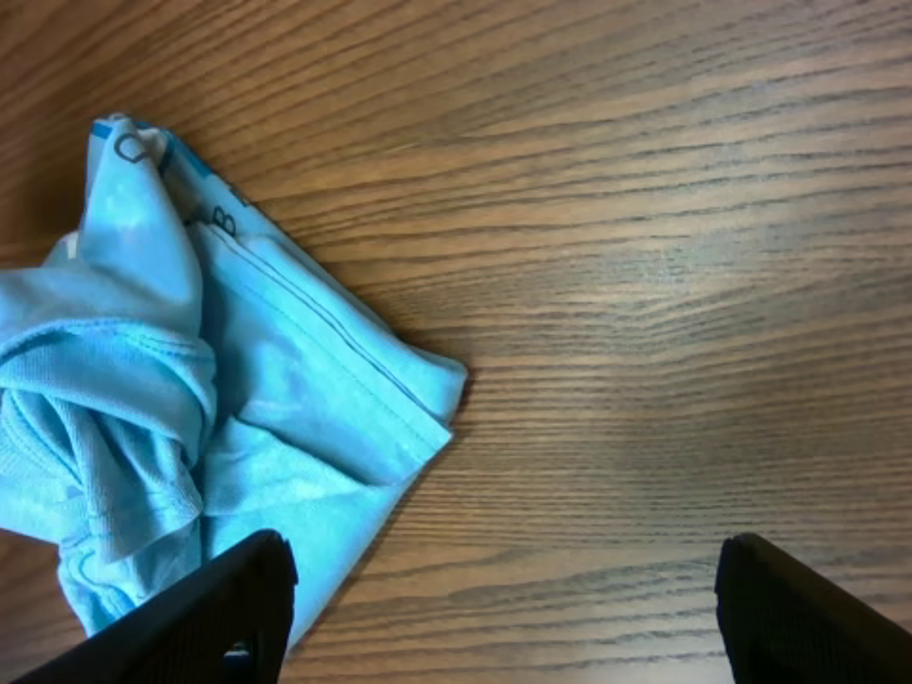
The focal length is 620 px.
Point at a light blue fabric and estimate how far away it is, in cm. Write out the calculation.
Location: (181, 401)
Endpoints: (49, 540), (290, 241)
Size in the image = sqrt((290 - 49)^2 + (540 - 241)^2) = 384 px
Actual size: about 15.5 cm
Depth = focal length * actual size / size in the image = 620 * 15.5 / 384 = 25.0 cm
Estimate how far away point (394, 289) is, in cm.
25.3
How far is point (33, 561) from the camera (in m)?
0.341
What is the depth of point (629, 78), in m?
0.216
